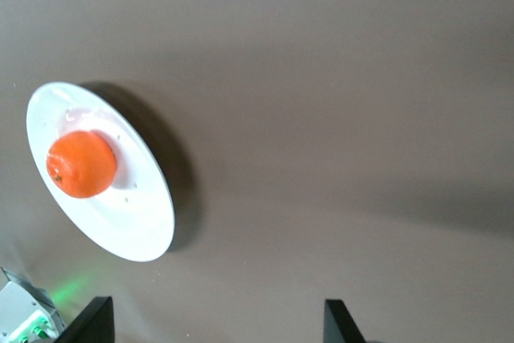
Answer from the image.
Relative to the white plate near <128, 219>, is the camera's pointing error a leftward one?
No.

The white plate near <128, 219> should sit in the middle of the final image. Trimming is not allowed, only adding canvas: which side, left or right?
Left.

